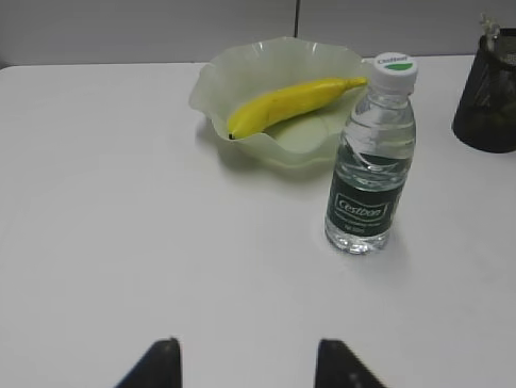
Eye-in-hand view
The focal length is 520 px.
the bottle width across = 5.3 cm
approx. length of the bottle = 16.7 cm
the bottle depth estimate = 38.7 cm
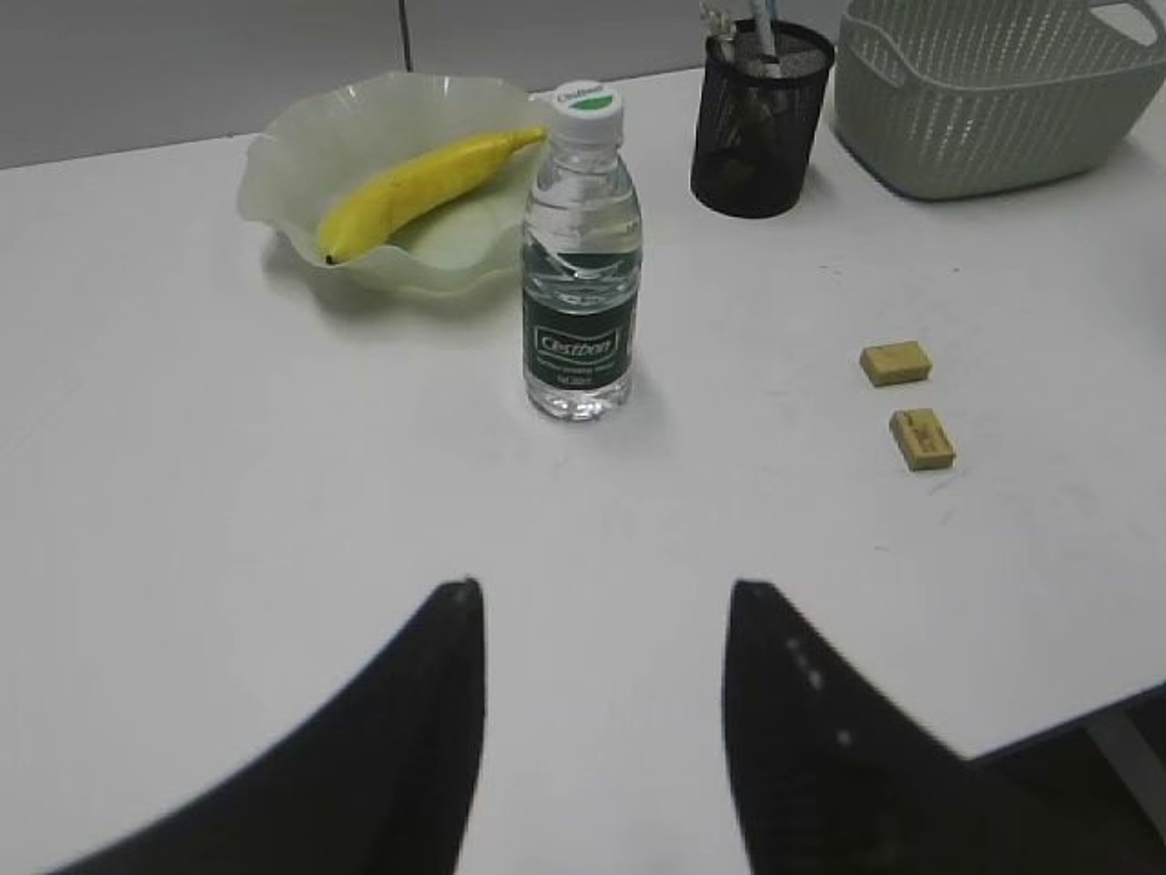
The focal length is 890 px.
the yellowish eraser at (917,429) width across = 2.4 cm
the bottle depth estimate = 39.1 cm
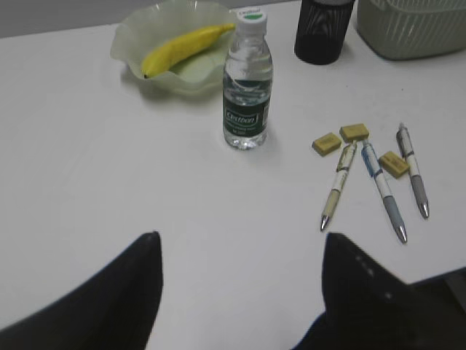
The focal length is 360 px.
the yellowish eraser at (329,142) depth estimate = 46.6 cm
